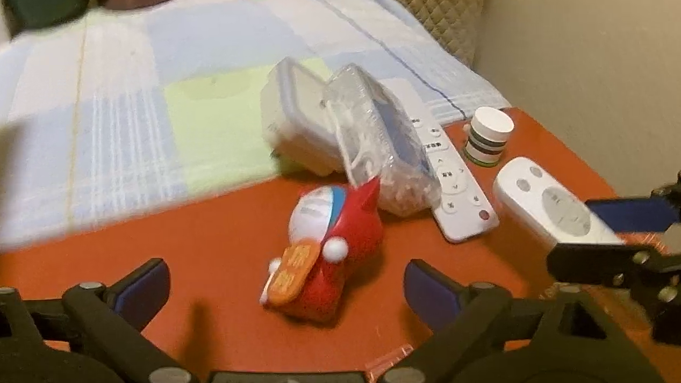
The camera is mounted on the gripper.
Which of the lidded plastic container and the checked cloth is at the greater distance from the camera?
=> the checked cloth
What is the length of the lidded plastic container at its widest or tallest, whichever is longer?
=> roughly 7.1 cm
Looking at the picture, what's the actual width of the lidded plastic container?
=> roughly 3.5 cm
What's the camera's distance to the long white remote?
=> roughly 23.7 cm
